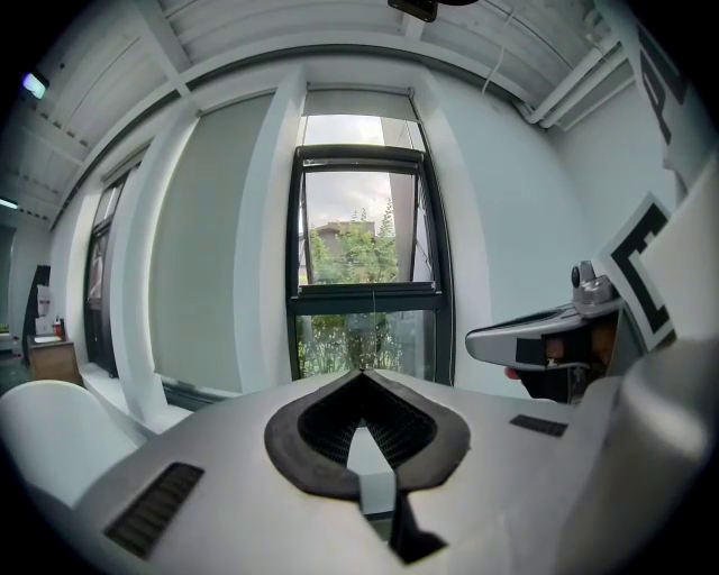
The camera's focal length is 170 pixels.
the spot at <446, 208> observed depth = 76 cm
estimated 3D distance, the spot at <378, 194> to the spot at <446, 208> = 39 cm
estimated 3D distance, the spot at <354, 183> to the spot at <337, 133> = 46 cm
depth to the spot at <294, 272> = 70 cm
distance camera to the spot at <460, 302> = 72 cm
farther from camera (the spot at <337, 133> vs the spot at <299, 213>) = the spot at <337, 133>
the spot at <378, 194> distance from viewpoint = 91 cm
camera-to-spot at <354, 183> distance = 89 cm
